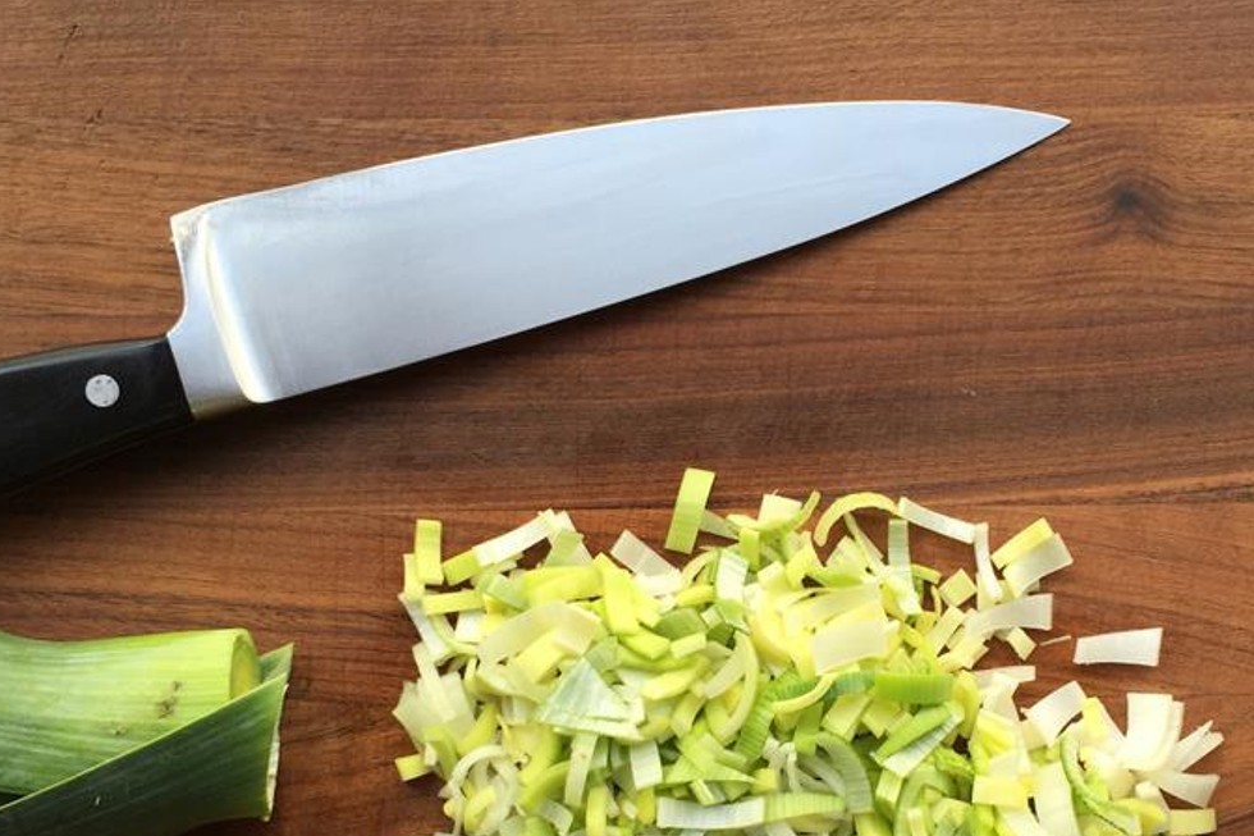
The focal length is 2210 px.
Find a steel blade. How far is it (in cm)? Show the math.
Pixel: (536, 232)
Opposite edges: (177, 325), (1063, 123)
Size in the image = sqrt((1063 - 177)^2 + (325 - 123)^2) = 909 px
Real size: about 20.0 cm
Depth = focal length * real size / size in the image = 2210 * 20.0 / 909 = 48.6 cm
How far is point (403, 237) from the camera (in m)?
0.48
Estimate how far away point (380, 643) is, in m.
0.50
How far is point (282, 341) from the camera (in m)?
0.48
